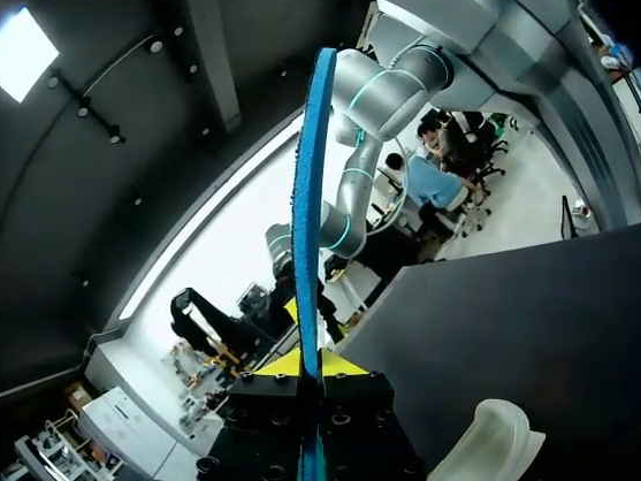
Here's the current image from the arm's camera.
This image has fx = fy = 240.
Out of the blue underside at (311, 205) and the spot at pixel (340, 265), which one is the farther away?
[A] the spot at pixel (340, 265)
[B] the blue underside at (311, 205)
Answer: [A]
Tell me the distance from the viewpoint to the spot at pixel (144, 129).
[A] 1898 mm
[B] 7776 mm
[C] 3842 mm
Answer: [A]
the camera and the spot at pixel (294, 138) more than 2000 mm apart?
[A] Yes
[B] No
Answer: [A]
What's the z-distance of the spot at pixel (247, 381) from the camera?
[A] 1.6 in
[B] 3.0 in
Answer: [B]
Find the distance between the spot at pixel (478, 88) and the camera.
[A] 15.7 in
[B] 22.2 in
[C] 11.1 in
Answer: [A]
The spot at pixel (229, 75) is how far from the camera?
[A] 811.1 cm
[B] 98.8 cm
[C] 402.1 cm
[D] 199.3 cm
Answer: [D]
